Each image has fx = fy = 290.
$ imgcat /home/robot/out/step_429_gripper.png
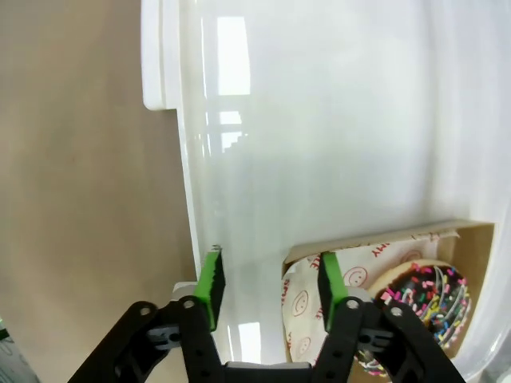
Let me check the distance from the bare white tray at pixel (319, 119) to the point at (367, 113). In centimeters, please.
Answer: 2.8 cm.
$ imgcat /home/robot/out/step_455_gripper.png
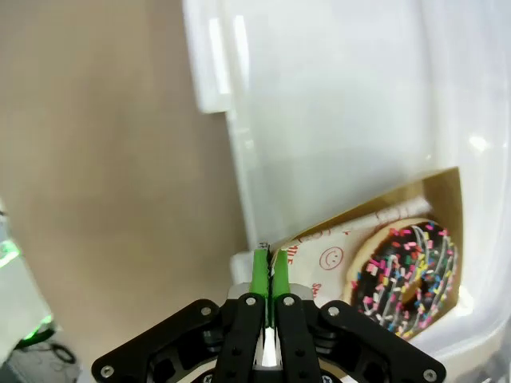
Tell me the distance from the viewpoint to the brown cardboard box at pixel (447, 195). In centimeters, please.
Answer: 17.4 cm.
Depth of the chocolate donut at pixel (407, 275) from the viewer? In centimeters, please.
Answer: 16.2 cm.
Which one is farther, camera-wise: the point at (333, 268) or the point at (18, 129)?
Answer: The point at (18, 129).
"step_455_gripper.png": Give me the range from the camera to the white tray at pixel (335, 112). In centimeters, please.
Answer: 18.4 cm.
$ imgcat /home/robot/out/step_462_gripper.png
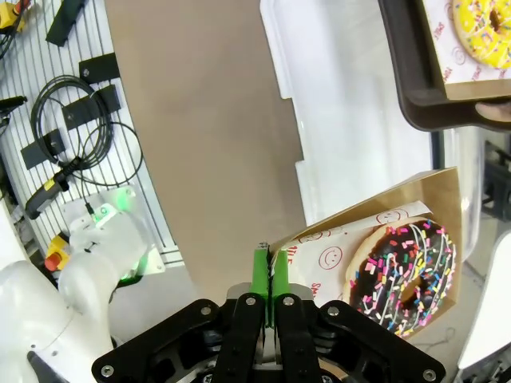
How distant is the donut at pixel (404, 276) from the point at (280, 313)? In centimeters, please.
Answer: 10.4 cm.
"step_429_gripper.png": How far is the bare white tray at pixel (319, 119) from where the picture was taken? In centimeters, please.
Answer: 15.2 cm.
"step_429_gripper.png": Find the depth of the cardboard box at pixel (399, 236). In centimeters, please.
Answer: 16.2 cm.
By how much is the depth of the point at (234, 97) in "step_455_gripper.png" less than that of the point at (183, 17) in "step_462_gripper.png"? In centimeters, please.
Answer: 21.0 cm.
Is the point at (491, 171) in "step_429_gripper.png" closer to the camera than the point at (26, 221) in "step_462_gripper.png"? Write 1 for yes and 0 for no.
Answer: 1
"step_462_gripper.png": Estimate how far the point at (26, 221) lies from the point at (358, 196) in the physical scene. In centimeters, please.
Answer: 85.0 cm.
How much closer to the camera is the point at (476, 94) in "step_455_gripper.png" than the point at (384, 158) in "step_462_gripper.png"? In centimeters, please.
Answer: 28.0 cm.
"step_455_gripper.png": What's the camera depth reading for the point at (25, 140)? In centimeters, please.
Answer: 19.6 cm.
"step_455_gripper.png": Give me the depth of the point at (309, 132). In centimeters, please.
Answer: 18.9 cm.
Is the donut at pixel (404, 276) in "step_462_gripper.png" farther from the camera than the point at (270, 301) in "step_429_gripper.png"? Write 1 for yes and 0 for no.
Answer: 0
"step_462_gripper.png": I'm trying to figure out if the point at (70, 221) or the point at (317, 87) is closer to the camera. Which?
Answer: The point at (317, 87).
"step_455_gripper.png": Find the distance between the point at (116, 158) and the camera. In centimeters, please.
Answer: 20.2 cm.
